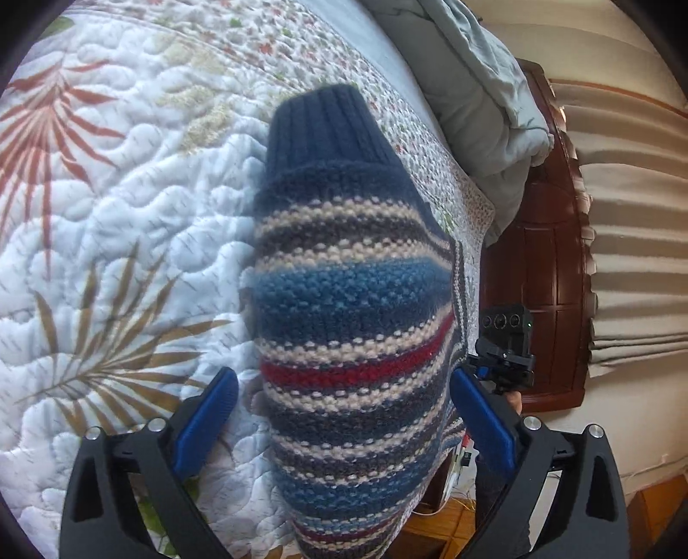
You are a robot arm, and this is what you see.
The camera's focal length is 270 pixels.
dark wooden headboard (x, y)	(545, 301)
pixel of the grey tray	not in view
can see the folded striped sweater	yes
